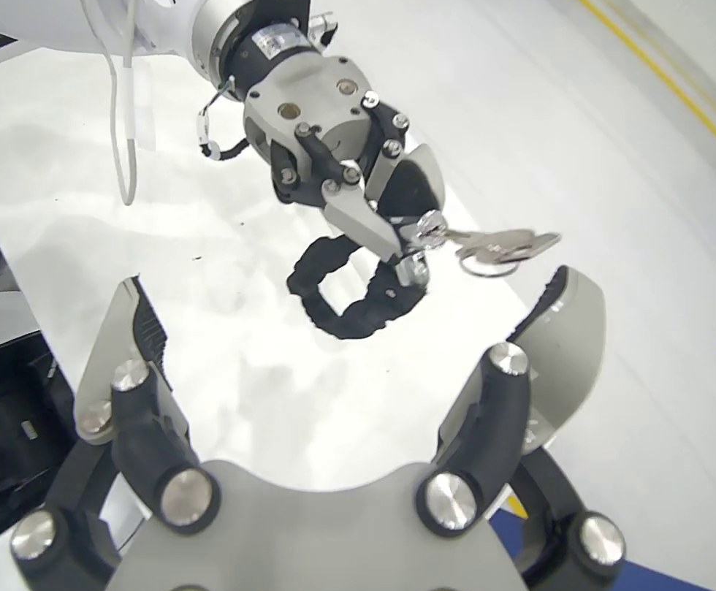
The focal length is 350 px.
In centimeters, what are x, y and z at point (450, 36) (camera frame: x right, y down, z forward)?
(46.3, -130.6, 167.0)

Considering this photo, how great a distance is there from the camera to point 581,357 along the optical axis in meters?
0.093

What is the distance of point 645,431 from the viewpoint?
1342 millimetres

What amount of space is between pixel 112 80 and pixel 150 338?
0.654m

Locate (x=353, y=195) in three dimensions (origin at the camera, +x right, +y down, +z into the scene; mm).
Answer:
(-5, -53, 185)

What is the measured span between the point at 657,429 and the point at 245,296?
1.613 m

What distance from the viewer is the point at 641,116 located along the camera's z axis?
1.902m

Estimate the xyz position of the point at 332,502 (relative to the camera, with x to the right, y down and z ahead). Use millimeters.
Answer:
(-5, 36, 63)

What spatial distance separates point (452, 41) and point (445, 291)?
171.0cm

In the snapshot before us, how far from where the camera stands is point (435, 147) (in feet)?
4.772

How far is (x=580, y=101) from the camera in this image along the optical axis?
1.795 m

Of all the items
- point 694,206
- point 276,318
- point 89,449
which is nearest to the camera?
point 89,449

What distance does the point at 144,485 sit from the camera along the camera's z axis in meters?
0.065

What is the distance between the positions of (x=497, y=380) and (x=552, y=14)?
2.790 m

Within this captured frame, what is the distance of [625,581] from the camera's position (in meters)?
0.391

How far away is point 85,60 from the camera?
1.667ft

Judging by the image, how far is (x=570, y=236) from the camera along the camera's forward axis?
150.9 centimetres

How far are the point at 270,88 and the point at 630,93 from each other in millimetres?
2603

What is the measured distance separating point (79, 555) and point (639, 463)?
1706 mm

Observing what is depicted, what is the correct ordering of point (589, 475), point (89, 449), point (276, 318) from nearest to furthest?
point (89, 449) → point (276, 318) → point (589, 475)

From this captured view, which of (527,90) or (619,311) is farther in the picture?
(527,90)

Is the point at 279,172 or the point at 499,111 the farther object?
the point at 499,111

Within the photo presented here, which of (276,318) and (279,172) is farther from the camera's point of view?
(276,318)
